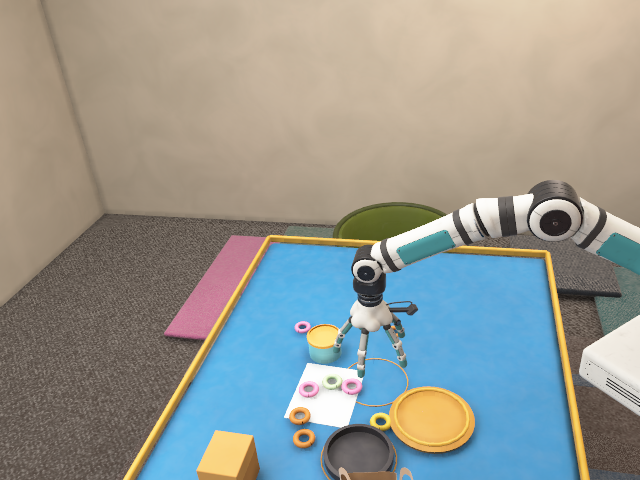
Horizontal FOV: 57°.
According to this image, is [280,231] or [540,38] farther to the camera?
[280,231]

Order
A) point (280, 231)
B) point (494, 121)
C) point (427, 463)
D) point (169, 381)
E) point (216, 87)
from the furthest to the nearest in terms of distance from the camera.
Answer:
point (280, 231) > point (216, 87) > point (494, 121) > point (169, 381) > point (427, 463)

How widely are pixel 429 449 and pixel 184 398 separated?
71.3cm

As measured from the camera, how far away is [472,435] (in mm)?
1516

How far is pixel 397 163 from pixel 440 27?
32.55 inches

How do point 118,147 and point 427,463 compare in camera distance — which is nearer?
point 427,463

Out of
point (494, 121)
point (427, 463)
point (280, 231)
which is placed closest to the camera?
point (427, 463)

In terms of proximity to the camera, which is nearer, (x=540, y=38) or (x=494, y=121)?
(x=540, y=38)

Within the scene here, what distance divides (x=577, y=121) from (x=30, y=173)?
126.08 inches

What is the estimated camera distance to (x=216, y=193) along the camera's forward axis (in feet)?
13.16

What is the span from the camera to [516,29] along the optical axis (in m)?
3.05

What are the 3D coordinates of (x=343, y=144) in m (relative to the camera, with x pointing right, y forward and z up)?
(0.144, 3.607, 0.587)

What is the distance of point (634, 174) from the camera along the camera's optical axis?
329.4cm

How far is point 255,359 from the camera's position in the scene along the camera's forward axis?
71.89 inches

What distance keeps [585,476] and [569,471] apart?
4.7 centimetres

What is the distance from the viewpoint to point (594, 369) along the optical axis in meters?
1.22

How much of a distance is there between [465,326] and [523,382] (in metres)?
0.28

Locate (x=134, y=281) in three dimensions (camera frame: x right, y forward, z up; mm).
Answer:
(-1114, 3525, -249)

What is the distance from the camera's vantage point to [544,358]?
5.688ft

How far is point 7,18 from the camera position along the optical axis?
10.930 feet

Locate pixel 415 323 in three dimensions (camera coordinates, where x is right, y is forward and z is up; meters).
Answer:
(0.311, 1.915, -0.272)

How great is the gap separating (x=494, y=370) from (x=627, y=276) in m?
1.83

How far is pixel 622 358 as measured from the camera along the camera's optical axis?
119.5 cm
